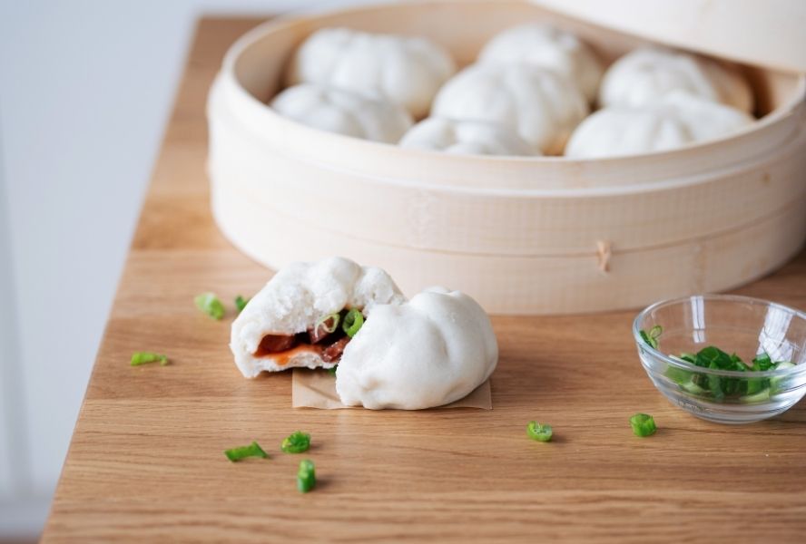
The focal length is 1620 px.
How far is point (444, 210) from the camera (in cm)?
71.7
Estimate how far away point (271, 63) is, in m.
0.931
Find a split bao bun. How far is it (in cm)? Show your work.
Position in the image: (380, 348)
Edge pixels: (240, 314), (496, 359)
Span in the image = sqrt((496 - 240)^2 + (359 - 314)^2) = 260 px
Real span ≈ 10.5 cm
Distance from the camera = focal length * real span / span in the image = 1620 * 10.5 / 260 = 65.4 cm
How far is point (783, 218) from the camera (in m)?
0.781
